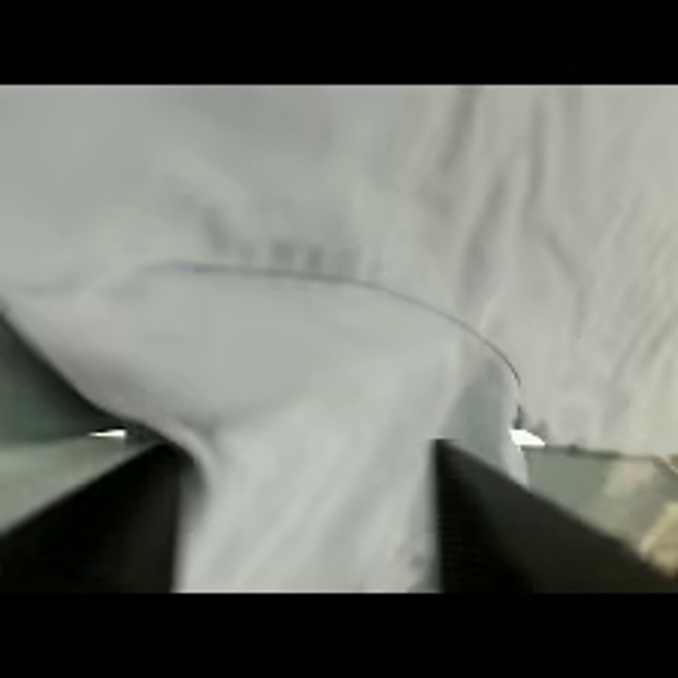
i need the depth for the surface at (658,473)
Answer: 0.456 meters, roughly.
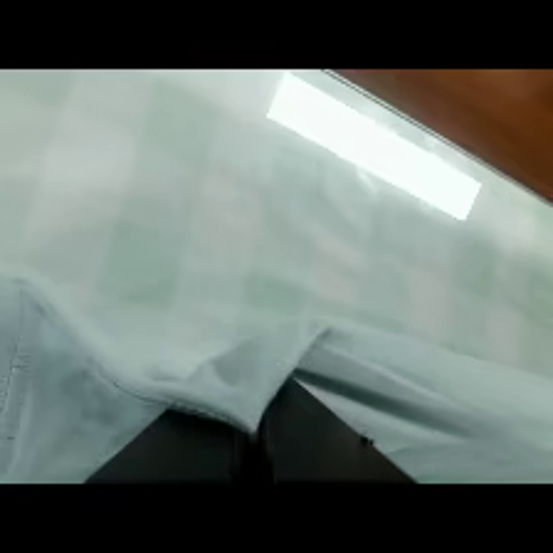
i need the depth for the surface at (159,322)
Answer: 0.293 meters, roughly.
